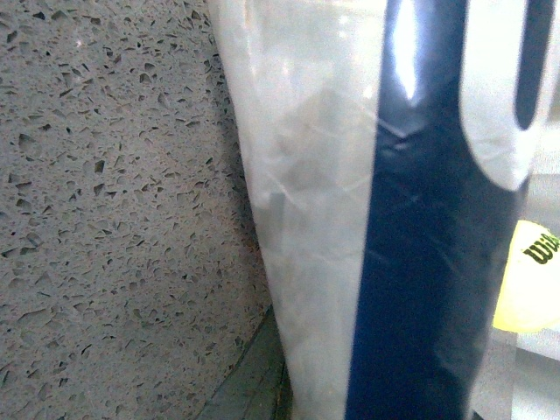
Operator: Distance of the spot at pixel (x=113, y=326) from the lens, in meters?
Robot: ~0.096 meters.
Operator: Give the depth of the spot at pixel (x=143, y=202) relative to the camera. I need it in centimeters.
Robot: ~9.9 centimeters.
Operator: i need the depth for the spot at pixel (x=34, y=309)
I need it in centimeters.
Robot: ~8.3 centimeters.
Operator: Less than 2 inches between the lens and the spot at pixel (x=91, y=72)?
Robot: No.
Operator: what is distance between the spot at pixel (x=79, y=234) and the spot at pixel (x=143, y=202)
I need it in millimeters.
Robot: ~18 millimeters.
